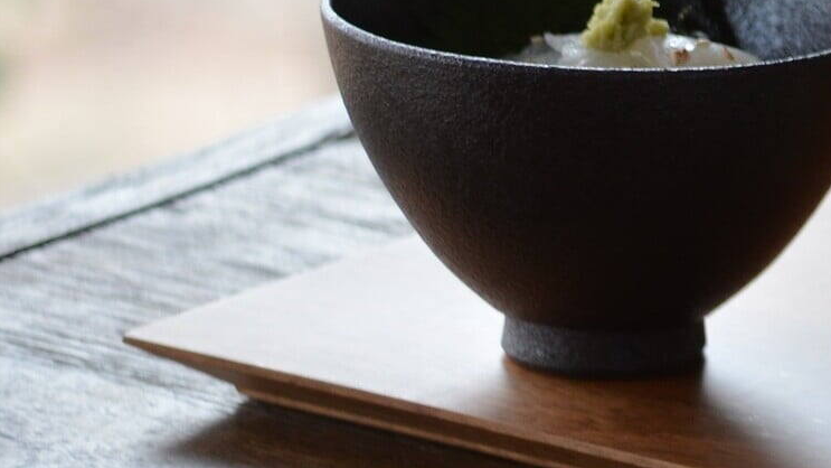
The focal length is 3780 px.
[request] Figure out the length of the bowl foot ring seen at (604, 349). [inches] Leave out the unit.
[reply] 1.7
[request] If you measured straight from the dark ceramic bowl seen at (613, 142) to the bowl foot ring seen at (604, 349) with a ruler, what would you get, in inches? Leave out the unit.
[reply] 2.6
[request] Looking at this photo, what's the depth of the dark ceramic bowl seen at (613, 142), in inches? Leave out the unit.
[reply] 31.8
